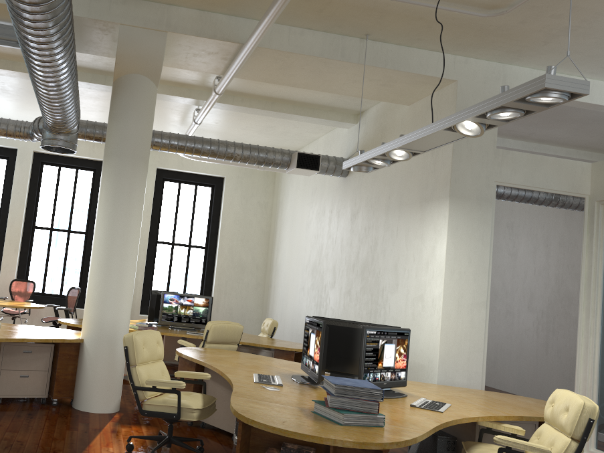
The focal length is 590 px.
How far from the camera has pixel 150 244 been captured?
12935mm

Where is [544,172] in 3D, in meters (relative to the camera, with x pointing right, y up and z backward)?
(2.76, 0.63, -7.67)

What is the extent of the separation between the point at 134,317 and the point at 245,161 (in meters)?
5.09

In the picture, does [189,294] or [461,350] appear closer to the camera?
[461,350]

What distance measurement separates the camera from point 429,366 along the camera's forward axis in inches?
282

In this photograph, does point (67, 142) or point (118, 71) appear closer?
point (118, 71)

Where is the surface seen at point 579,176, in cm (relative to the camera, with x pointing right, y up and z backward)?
(320, 59, -783)

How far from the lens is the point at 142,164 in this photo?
21.0 ft

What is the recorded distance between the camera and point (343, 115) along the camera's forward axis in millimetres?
9836

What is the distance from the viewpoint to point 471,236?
7.29 m

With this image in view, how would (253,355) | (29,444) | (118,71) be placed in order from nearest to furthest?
1. (29,444)
2. (118,71)
3. (253,355)

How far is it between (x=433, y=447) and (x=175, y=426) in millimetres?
2436

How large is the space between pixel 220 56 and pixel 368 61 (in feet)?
5.51

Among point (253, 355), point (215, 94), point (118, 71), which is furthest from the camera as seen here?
point (215, 94)

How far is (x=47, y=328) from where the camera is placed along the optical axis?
6.62 metres

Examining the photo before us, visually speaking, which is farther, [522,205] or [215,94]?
[522,205]

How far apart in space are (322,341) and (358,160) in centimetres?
216

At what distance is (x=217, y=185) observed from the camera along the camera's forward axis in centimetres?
1357

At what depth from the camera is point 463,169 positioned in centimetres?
732

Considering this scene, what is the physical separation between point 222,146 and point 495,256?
740cm

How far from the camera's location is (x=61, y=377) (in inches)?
236

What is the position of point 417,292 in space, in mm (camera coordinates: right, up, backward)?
(1354, -797, -7589)

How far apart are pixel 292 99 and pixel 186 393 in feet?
17.9
